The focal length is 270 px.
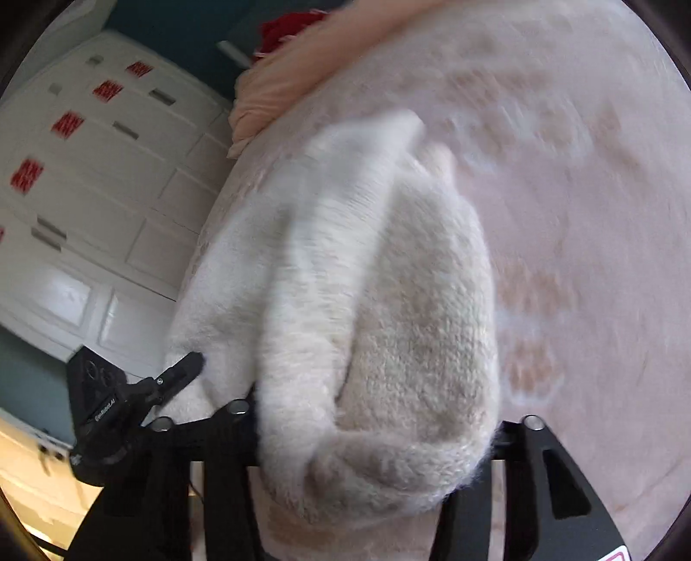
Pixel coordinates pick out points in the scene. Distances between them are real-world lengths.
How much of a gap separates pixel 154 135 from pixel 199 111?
17.56 inches

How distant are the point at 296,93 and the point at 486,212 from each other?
84.4 centimetres

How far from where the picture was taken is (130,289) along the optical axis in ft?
3.061

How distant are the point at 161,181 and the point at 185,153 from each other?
0.278m

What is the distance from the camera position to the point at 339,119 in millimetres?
379

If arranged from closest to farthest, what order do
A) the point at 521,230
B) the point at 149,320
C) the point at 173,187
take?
the point at 521,230, the point at 149,320, the point at 173,187

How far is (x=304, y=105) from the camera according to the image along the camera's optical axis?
1.993 ft

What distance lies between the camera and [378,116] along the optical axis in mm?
295

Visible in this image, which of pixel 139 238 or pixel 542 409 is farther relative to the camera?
pixel 139 238

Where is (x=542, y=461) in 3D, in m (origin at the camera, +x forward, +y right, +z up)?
(0.049, 0.056, -0.049)

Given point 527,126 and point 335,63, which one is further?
point 335,63

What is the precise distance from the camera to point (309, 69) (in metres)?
0.615

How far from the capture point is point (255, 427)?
0.256ft

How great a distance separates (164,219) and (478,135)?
1.450 m

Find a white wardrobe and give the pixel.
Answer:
[95,181]

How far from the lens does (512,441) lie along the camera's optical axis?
0.216 feet

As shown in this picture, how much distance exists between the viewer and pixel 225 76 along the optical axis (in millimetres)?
1334

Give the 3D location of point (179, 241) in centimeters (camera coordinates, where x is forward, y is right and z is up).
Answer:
(118.5, -87.7, 25.6)
